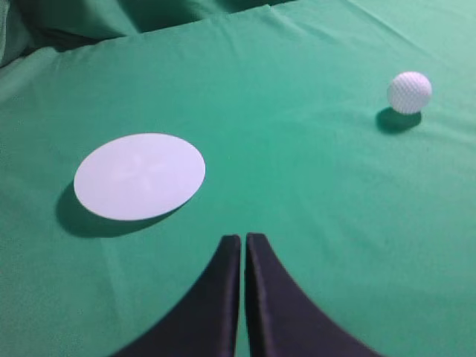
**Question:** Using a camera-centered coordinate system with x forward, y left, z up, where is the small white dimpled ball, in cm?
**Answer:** 34.1, -16.0, 7.1

